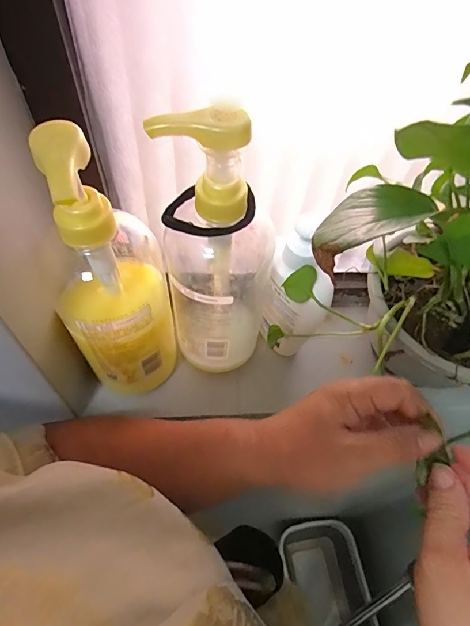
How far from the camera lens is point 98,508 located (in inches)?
8.67

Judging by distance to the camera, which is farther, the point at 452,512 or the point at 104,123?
the point at 104,123

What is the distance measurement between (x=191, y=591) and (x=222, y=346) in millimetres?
192

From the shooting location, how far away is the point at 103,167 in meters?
0.324

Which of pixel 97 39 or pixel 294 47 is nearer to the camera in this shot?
pixel 97 39

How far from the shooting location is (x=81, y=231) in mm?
236

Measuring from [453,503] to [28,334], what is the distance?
0.318m

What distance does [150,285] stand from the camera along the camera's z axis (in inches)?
12.63

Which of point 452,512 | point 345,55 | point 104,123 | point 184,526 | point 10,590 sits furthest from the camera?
point 345,55

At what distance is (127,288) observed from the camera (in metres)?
0.320

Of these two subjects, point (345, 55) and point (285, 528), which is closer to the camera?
point (345, 55)

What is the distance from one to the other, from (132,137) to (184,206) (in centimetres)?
7.8

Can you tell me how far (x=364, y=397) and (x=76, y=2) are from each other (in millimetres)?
301

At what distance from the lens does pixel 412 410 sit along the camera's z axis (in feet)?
0.811

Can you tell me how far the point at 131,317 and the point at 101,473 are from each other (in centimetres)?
10.4

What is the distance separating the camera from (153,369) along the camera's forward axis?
14.25 inches

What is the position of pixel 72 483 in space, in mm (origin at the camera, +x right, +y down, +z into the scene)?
(-92, 96, 220)

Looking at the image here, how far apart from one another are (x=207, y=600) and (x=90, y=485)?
0.091 m

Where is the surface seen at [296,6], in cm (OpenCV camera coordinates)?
(5.7, -28.3, 35.8)

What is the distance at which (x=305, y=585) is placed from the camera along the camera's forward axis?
1.108 metres

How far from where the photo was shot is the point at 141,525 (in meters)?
0.227

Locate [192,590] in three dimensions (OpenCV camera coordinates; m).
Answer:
(-0.023, 0.152, 0.213)

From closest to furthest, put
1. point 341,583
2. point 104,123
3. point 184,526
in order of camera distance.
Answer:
point 184,526, point 104,123, point 341,583
